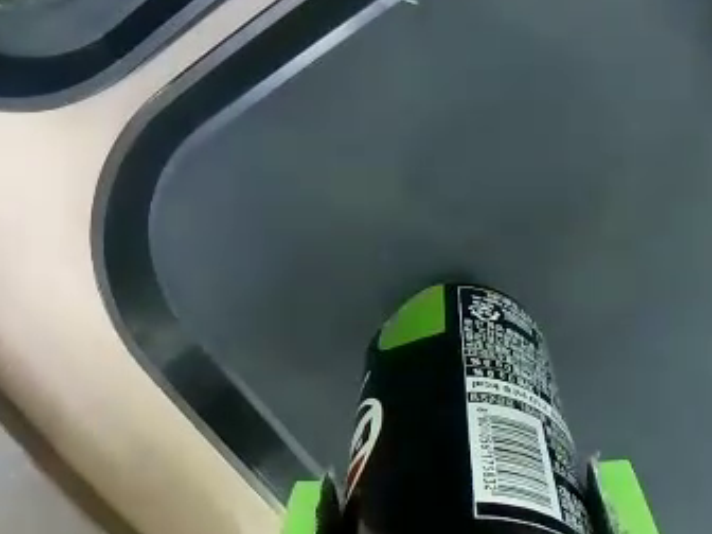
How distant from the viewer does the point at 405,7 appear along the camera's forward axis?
0.641 feet

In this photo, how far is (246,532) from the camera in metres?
0.27

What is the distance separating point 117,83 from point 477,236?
0.373 feet

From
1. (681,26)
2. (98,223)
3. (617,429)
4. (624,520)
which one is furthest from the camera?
(617,429)

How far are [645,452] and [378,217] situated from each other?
123mm

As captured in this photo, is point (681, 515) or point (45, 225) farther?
point (681, 515)

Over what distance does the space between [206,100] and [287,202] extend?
0.121ft

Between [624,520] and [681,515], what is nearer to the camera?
[624,520]

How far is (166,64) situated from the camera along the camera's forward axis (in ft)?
0.68

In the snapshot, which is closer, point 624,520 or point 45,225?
point 624,520

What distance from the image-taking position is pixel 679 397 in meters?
0.23

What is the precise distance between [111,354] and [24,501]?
0.08 metres

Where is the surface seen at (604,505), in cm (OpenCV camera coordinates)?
(4.2, 4.1, 12.1)

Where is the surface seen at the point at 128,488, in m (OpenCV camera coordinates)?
(-0.085, 0.079, 0.264)

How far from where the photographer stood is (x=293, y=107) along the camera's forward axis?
208 millimetres

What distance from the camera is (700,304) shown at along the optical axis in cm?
22.1

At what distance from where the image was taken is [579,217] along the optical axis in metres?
0.21

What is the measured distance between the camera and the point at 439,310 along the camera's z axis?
0.626ft

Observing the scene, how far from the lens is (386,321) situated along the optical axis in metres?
0.21

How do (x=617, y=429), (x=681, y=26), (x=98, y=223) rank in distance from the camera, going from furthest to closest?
(x=617, y=429), (x=98, y=223), (x=681, y=26)

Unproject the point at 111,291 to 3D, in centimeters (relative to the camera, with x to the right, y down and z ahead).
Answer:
(-7.2, 0.7, 21.8)

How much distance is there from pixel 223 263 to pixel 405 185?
5.9cm

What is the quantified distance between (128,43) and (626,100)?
140 mm
